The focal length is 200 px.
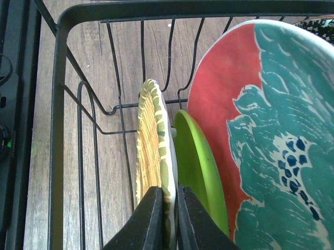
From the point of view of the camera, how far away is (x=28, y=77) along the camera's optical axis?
0.929 ft

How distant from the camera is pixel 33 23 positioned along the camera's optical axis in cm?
31.2

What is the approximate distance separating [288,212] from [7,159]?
11.43 inches

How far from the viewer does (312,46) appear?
0.09m

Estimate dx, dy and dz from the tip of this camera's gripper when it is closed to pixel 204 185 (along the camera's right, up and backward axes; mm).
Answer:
(22, -3, -29)

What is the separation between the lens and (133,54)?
1.045 feet

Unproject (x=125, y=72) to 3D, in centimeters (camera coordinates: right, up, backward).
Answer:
(-6.1, 7.9, -30.6)

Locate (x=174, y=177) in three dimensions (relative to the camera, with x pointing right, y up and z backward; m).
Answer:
(0.003, -0.023, -0.088)

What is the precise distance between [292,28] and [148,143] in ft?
0.39

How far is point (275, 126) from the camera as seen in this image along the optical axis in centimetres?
14.2

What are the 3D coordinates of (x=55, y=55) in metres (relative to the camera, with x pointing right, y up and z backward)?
(-0.070, 0.044, -0.128)

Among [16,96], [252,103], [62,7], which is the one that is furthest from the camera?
[62,7]

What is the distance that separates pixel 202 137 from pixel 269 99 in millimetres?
55

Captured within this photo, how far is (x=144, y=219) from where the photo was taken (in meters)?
0.06

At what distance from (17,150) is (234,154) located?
254mm

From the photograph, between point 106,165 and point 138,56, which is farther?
point 138,56

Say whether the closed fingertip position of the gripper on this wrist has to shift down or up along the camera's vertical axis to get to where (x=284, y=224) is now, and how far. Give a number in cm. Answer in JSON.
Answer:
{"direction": "down", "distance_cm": 3.5}

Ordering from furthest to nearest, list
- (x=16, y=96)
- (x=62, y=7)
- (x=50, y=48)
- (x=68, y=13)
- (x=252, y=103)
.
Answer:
(x=62, y=7) > (x=50, y=48) > (x=16, y=96) > (x=252, y=103) > (x=68, y=13)

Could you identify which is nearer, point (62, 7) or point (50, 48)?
point (50, 48)

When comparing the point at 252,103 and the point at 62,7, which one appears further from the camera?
the point at 62,7

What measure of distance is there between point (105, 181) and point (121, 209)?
0.130 ft

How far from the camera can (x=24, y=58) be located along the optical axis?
0.960ft

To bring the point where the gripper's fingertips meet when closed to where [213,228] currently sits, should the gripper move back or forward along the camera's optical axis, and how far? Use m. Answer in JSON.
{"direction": "back", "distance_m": 0.037}

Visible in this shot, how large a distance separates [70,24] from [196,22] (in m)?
0.27

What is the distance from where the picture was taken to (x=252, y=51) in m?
0.14

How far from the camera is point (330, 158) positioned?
10.5 cm

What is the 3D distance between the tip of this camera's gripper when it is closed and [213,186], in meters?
0.04
